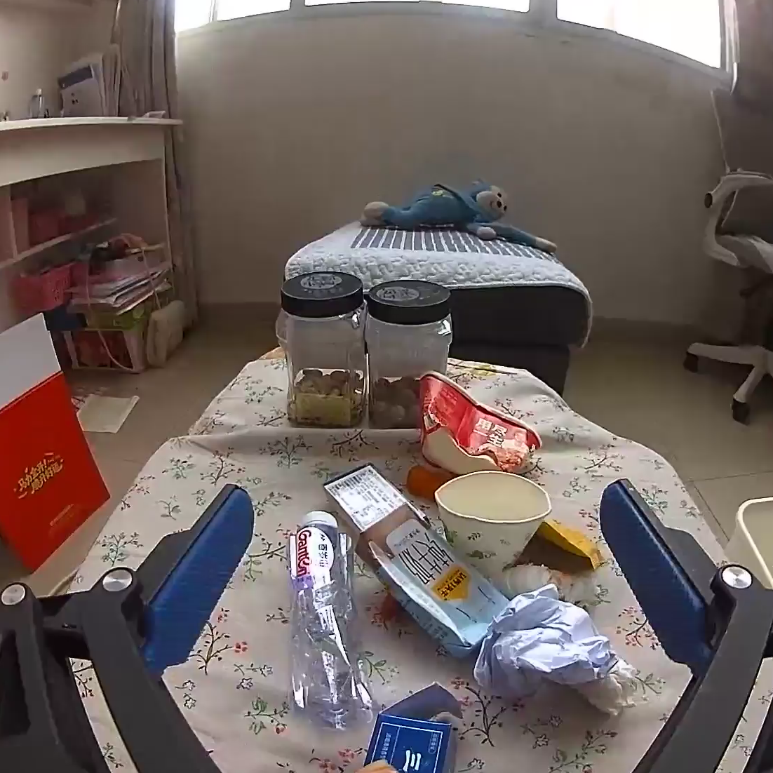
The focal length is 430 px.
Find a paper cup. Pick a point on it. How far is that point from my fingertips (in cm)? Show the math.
Where the fingertips would meet: at (426, 482), depth ≈ 13.1 cm
Paper cup: at (492, 513), depth ≈ 31.1 cm
Ahead = object depth - fingertip depth = 31.1 - 13.1 = 18.0 cm
Right of the fingertips ≈ 4.9 cm
Down from the fingertips ≈ 7.4 cm
Total distance = √(ahead² + right² + down²) = √(18.0² + 4.9² + 7.4²) = 20.1 cm
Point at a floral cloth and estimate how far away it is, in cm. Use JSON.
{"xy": [234, 703], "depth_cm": 20.4}
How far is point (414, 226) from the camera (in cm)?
100.6
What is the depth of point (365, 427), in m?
0.509
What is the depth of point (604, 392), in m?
1.138
